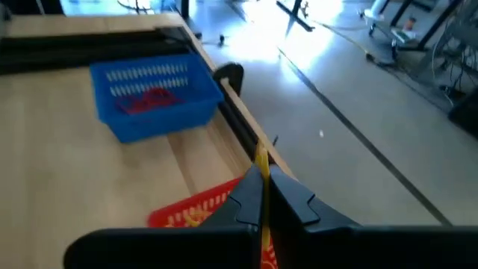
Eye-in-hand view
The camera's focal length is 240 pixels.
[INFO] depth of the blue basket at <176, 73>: 15.4 in
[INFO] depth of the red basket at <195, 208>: 9.4 in
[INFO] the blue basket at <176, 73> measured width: 6.0 in
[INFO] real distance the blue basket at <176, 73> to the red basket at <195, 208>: 9.3 in
